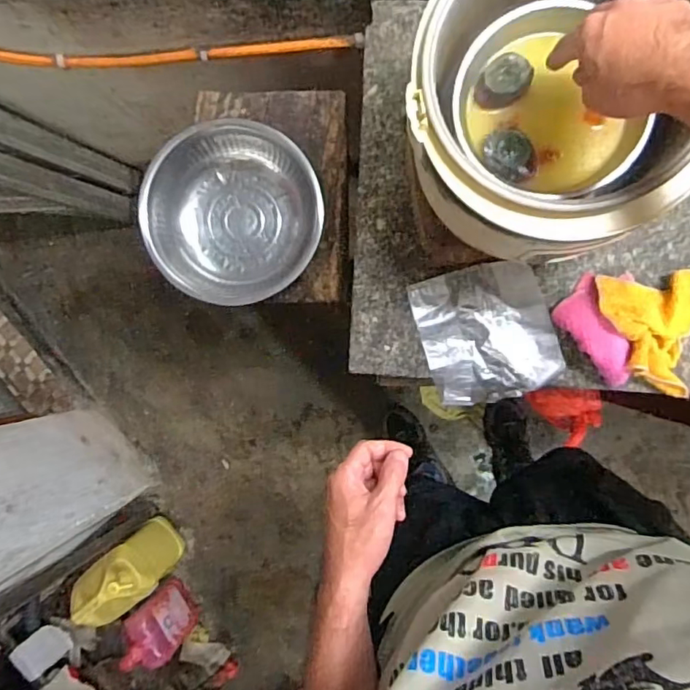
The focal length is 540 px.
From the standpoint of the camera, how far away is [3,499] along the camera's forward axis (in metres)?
1.026

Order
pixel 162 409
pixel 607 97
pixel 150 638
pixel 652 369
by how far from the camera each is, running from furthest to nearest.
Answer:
pixel 162 409 > pixel 150 638 > pixel 652 369 > pixel 607 97

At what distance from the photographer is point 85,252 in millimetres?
1567

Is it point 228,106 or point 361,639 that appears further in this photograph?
point 228,106

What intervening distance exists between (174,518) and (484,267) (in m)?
1.264

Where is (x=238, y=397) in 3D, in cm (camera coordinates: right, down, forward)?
(-29.8, 14.7, 151.3)

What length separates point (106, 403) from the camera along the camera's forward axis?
1.551 meters

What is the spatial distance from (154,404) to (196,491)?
275mm

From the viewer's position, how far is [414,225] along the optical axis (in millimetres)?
651

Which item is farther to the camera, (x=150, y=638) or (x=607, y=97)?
(x=150, y=638)

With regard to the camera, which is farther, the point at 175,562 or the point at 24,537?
the point at 175,562

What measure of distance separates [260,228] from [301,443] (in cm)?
84.3

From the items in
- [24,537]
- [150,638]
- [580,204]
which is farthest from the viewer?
[150,638]

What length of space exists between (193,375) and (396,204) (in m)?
1.040

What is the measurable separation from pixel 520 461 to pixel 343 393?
1.638ft

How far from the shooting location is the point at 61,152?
1.230 meters

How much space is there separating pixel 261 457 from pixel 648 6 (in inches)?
53.24

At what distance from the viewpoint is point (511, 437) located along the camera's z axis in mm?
1408

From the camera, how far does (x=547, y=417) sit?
4.329 ft

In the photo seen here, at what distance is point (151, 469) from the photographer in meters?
1.525

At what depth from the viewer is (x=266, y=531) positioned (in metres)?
1.530

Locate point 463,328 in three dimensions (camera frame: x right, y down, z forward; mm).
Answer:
(143, -20, 648)

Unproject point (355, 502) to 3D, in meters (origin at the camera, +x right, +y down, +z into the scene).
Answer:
(0.010, 0.139, 0.476)
